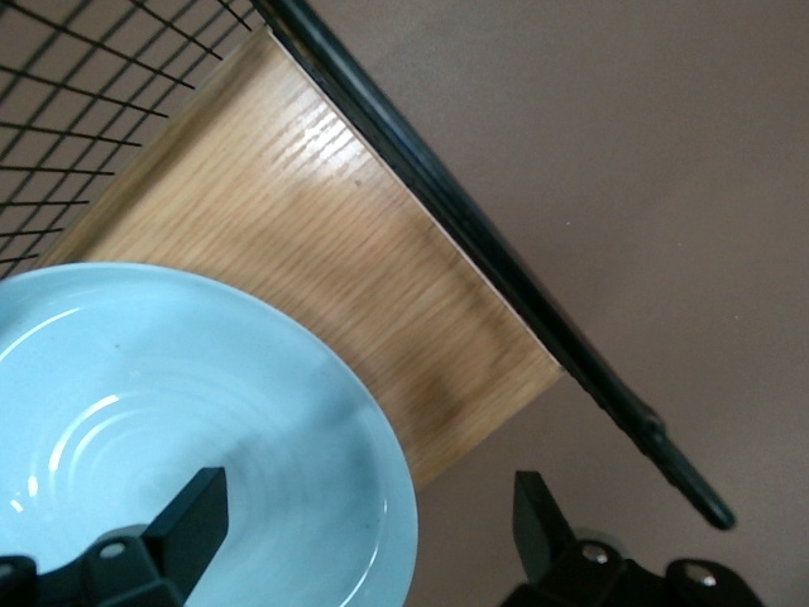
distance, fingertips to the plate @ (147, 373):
87 millimeters.
